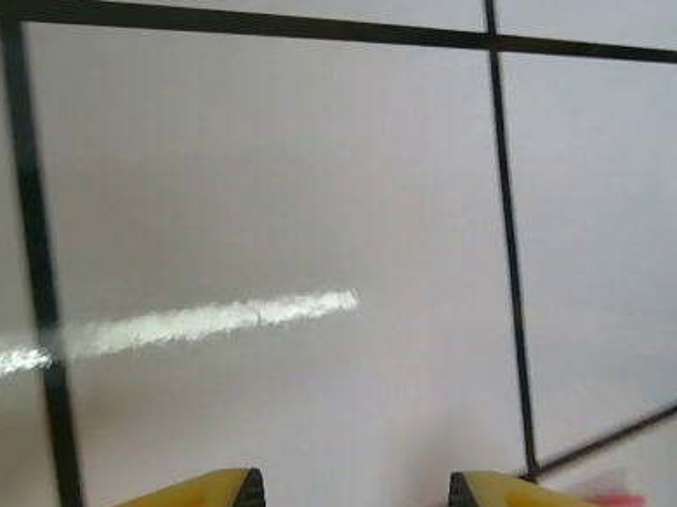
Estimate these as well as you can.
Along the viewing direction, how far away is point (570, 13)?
It's about 16.8 centimeters away.
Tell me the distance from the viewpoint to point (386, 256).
13.6 centimeters or so.
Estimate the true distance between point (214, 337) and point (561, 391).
Around 9.2 centimeters.
